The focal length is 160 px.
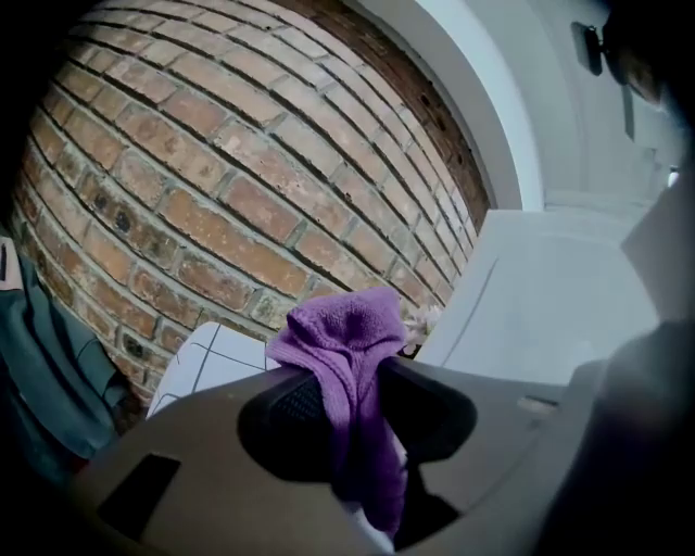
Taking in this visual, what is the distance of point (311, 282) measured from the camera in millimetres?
254

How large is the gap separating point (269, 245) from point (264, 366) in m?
0.158

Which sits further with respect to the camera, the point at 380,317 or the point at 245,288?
the point at 245,288

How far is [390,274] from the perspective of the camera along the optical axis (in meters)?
0.330

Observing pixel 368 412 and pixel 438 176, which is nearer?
pixel 368 412

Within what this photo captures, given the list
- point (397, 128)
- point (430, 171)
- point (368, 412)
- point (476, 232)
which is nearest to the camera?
point (368, 412)

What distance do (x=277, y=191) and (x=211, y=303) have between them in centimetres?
18.2

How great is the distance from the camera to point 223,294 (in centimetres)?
19.4

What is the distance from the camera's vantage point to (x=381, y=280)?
0.323 metres

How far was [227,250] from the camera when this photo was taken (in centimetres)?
18.7

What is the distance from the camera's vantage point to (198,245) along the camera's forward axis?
0.547ft

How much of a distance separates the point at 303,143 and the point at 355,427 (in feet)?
1.041

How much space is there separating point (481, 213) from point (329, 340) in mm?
695

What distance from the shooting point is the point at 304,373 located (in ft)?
0.242

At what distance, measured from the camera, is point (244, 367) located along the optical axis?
0.151 meters

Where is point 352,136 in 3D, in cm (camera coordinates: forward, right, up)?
(22.7, 0.3, 23.5)

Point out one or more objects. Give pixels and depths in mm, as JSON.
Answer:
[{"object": "cloth", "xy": [350, 359], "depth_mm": 85}]

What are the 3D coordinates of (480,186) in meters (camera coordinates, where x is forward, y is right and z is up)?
(0.455, 0.468, 0.323)
